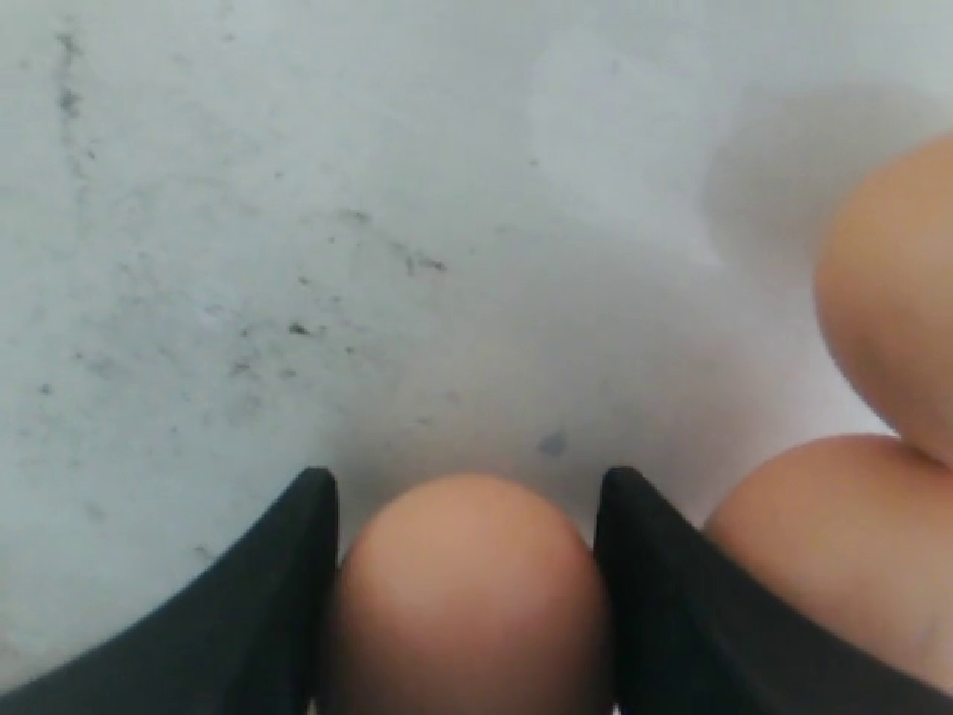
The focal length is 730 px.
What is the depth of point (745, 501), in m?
0.100
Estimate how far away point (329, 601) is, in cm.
9.9
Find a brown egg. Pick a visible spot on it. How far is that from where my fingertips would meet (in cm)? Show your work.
Where the fingertips would meet: pixel (470, 519), depth ≈ 12.0 cm
Brown egg: pixel (471, 604), depth ≈ 9.2 cm
Forward = object depth − fingertip depth = 9.2 − 12.0 = -2.8 cm
Right of the fingertips ≈ 0.0 cm
Down from the fingertips ≈ 0.3 cm
Straight-line distance = √(forward² + right² + down²) = √((-2.8)² + 0.0² + 0.3²) = 2.8 cm
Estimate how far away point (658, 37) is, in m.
0.098
